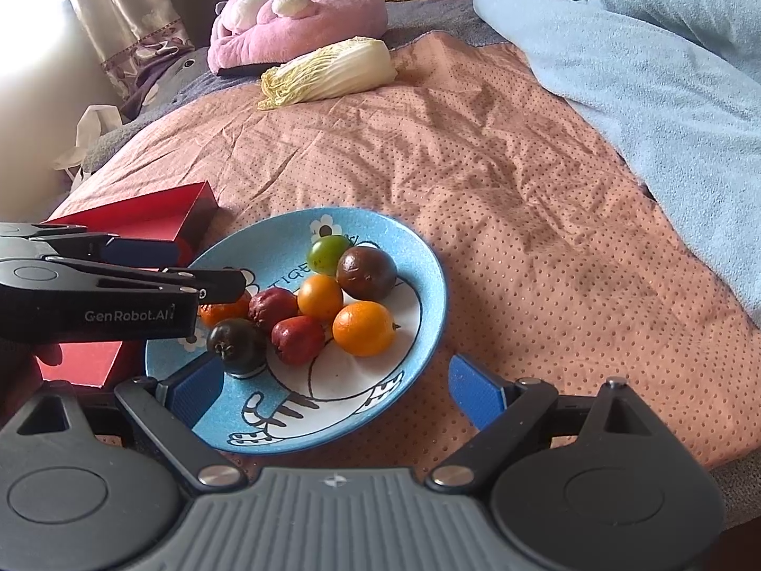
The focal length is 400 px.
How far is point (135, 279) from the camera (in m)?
0.141
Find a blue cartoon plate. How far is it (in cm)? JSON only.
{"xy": [280, 410], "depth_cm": 21.9}
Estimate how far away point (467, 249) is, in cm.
26.2
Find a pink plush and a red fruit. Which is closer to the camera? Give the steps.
Pink plush: pixel (295, 23), depth: about 55.7 cm
Red fruit: pixel (298, 338), depth: about 22.7 cm
Compare the depths: 22.7 < 55.7
Closer to the camera: red fruit
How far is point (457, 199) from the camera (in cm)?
29.2
